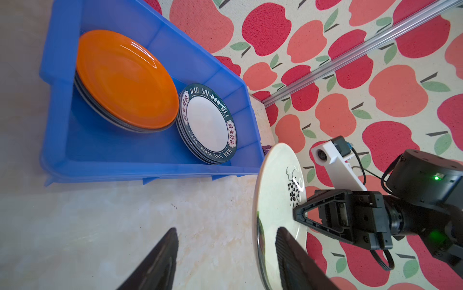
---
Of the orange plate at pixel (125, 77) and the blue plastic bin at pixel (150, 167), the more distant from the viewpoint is the orange plate.
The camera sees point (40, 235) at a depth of 159 millimeters.
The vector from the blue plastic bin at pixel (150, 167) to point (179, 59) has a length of 243 millimeters.
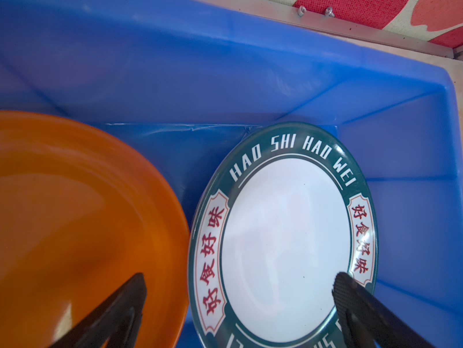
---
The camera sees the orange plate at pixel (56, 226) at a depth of 110 millimeters.
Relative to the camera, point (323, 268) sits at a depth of 178 millimeters.
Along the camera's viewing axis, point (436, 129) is 136 millimeters out.
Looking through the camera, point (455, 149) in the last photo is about 130 millimeters away.
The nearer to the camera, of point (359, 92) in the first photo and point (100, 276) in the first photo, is point (100, 276) in the first photo.
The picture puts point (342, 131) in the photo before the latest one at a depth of 687 millimeters.
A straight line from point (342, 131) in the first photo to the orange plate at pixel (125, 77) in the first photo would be 778 millimeters long.
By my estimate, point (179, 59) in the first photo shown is 329 millimeters from the camera.
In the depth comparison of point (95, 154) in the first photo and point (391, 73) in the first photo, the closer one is point (95, 154) in the first photo.
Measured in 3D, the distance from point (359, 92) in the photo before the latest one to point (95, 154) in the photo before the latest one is 869 millimeters.
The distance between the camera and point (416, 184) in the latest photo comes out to 151 millimeters.
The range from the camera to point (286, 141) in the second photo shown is 153 millimeters.
